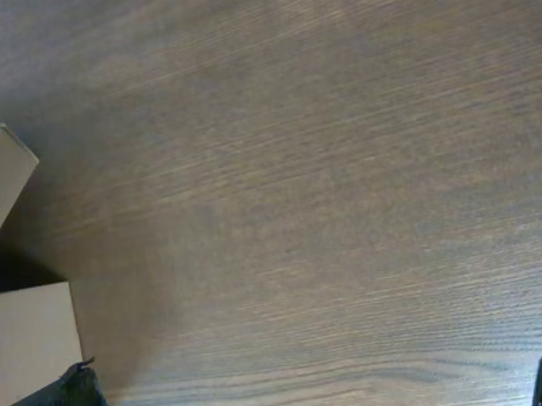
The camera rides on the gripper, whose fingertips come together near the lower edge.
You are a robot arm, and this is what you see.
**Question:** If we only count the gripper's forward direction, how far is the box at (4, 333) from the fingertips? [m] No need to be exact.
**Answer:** 0.18 m.

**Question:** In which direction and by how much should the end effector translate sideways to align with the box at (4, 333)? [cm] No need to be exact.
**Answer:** Left: 23 cm.

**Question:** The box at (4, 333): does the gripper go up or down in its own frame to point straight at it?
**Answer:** Down.

